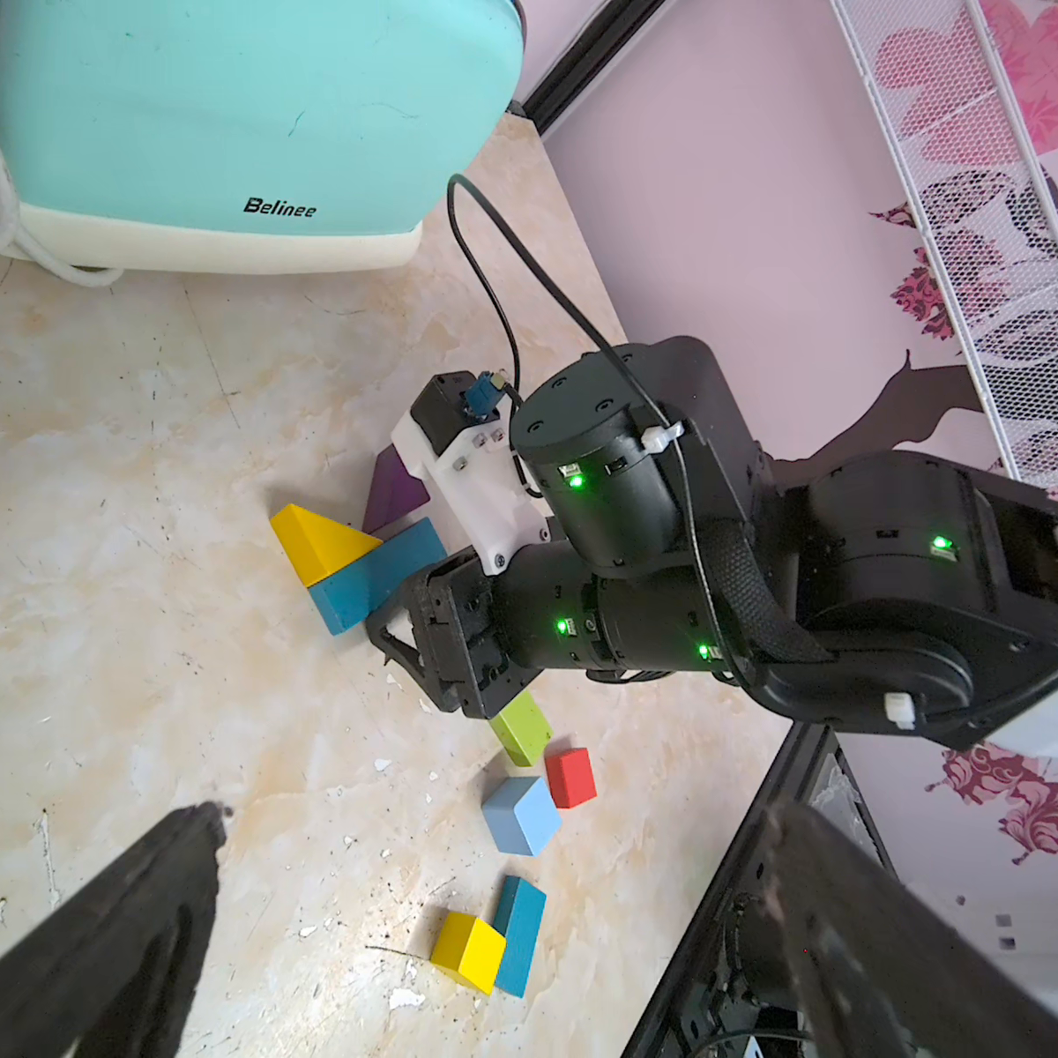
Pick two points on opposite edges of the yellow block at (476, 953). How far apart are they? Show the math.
Real size ~ 3.4 cm
Edges: (439, 936), (499, 964)
Size in pixels = sqrt((499 - 439)**2 + (964 - 936)**2) = 66 px
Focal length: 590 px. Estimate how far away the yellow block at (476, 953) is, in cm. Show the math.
Depth = focal length * real size / size in pixels = 590 * 3.4 / 66 = 30.4 cm
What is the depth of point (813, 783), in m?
0.64
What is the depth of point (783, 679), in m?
0.19
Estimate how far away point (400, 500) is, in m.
0.36
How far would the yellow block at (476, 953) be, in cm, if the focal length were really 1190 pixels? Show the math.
Depth = focal length * real size / size in pixels = 1190 * 3.4 / 66 = 61.3 cm
